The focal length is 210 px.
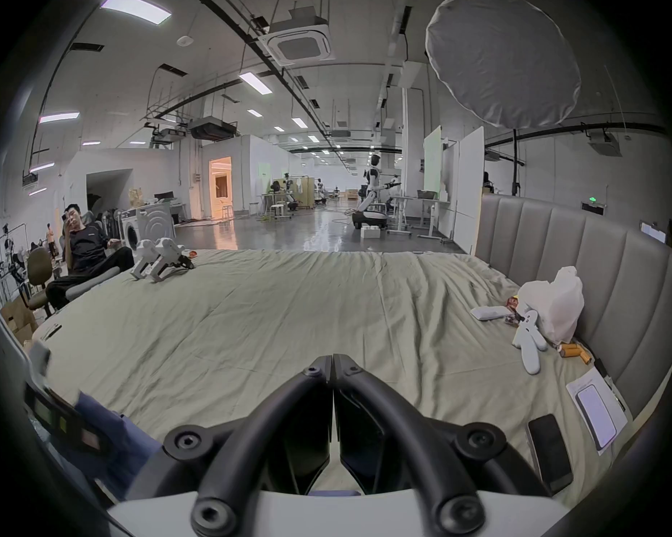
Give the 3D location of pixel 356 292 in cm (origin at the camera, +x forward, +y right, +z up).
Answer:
(63.3, 6.4, -7.4)

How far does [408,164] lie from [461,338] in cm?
577.6

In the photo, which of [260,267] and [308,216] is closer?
[260,267]

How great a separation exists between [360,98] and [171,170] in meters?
7.177

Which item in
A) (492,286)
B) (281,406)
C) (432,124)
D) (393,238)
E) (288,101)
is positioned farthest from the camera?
(288,101)

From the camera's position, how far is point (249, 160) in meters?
5.919

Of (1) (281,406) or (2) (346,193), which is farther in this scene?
(2) (346,193)

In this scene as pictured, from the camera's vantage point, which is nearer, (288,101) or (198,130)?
(198,130)

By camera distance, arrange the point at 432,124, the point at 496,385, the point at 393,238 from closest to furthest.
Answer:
the point at 496,385, the point at 393,238, the point at 432,124

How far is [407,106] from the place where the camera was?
4420 millimetres

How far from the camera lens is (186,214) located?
586.0cm

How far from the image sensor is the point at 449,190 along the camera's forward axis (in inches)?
124.63

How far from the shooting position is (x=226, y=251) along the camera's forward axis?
3.474 ft

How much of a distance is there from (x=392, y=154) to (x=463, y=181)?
4.552m

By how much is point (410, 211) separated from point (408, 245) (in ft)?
7.794

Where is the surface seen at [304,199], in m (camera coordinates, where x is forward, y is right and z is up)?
(6.792, -1.075, 2.369)

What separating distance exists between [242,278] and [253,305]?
0.228 meters

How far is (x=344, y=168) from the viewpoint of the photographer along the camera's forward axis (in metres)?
6.667

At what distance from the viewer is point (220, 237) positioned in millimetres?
4061

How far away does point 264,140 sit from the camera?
635.5 centimetres

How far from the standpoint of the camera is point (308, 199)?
6.765 meters

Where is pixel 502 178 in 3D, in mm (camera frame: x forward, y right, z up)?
(5920, 6645, 3585)

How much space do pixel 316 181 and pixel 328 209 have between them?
1113mm
